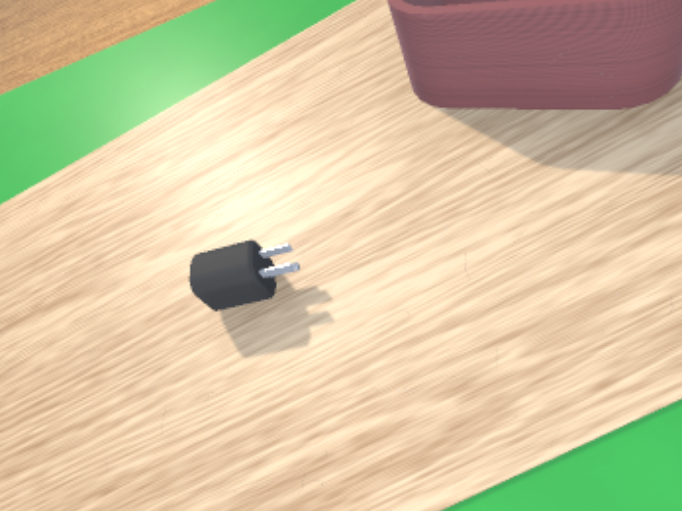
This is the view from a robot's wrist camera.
depth of the point at column 426, row 347
In centimeters, please.

27.6 cm.

Depth estimate for the plug seen at column 238, row 275, please. In centimeters, please.

29.3 cm.

What's the camera depth reading for the point at column 530, row 216 (centimeters)?

29.4 cm.

distance from camera to the point at column 273, row 423 (centimeters)?

28.1 cm.

Which lies at a shorter distance from the camera: the point at column 392, row 32 or the point at column 504, row 372?

The point at column 504, row 372.

